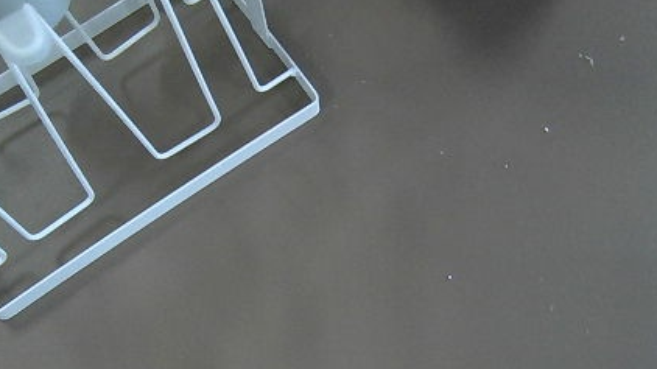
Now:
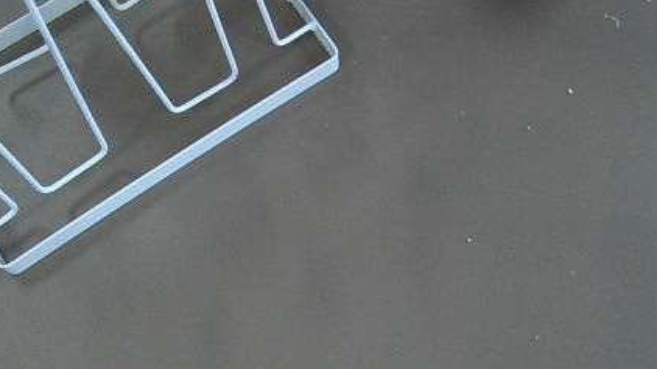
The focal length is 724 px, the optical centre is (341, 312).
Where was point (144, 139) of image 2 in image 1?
[129, 186]
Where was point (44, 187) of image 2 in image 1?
[31, 235]
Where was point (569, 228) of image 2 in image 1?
[547, 264]
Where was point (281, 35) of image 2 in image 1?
[262, 81]
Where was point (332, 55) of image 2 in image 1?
[313, 99]
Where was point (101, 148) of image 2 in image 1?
[88, 196]
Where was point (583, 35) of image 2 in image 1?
[557, 74]
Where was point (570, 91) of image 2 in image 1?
[546, 129]
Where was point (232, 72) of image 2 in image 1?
[215, 118]
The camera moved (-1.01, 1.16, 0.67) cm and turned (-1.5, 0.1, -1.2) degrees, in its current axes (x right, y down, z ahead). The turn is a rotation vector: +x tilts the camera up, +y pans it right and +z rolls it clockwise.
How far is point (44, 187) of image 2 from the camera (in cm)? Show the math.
In image 1: (31, 235)
Lens distortion: small
With the camera's turn undone = (31, 235) rotated by (1.5, -0.1, 1.2) degrees = (30, 209)
Parallax in y = 209 - 187 = 22 px
Pixels from centre = 209 - 312 = -103 px
Depth = (focal length * move down - pixels from centre * move ahead) / parallax = (724 * 1.16 - (-103) * 0.67) / 22 = (839.84 - (-69.01)) / 22 = 908.85 / 22 = 41.3 cm
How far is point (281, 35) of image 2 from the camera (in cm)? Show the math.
In image 1: (262, 81)
Lens distortion: small
With the camera's turn undone = (262, 81) rotated by (1.5, -0.1, 1.2) degrees = (265, 58)
Parallax in y = 58 - 35 = 23 px
Pixels from centre = 58 - 312 = -254 px
Depth = (focal length * move down - pixels from centre * move ahead) / parallax = (724 * 1.16 - (-254) * 0.67) / 23 = (839.84 - (-170.18)) / 23 = 1010.02 / 23 = 43.9 cm
